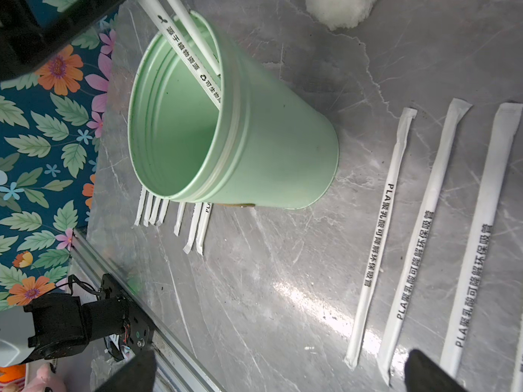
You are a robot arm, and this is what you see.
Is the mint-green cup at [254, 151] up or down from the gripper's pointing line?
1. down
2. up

2

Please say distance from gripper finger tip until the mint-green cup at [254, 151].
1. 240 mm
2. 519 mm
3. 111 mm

3

